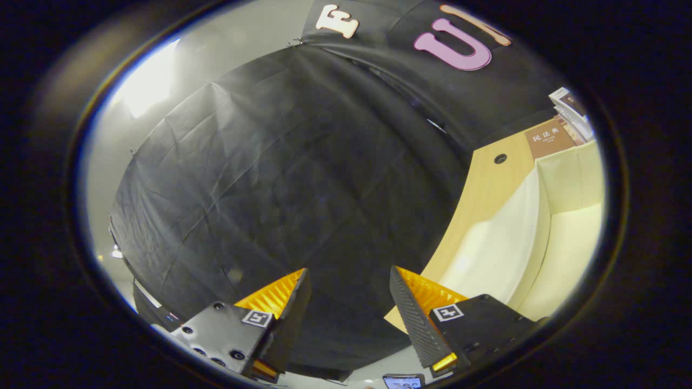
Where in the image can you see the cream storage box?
(546,227)

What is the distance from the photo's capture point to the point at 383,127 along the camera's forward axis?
69.5 cm

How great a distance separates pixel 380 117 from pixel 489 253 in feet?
2.39

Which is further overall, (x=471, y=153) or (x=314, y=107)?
(x=471, y=153)

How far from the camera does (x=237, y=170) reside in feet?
1.69

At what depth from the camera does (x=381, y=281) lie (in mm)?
584

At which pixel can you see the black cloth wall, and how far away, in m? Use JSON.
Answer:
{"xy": [303, 189], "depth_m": 0.564}

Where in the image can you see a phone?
(403,381)

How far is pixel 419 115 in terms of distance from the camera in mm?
730

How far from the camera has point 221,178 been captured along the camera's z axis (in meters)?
0.49

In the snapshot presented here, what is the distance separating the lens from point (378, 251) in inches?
23.66

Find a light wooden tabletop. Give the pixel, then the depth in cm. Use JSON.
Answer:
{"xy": [486, 183], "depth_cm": 47.9}

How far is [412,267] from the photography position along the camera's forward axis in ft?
2.06

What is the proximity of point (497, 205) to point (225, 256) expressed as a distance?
2.785 ft

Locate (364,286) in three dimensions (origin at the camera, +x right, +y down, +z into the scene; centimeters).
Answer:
(4.8, 34.8, 56.3)

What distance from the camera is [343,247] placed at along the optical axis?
0.57 metres

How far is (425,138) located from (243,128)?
781 mm

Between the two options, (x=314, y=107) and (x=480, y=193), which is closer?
(x=480, y=193)

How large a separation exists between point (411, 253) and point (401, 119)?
67.6 cm

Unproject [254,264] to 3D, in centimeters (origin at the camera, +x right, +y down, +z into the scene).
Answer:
(-30.7, 23.1, 47.4)

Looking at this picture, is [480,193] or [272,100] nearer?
[480,193]
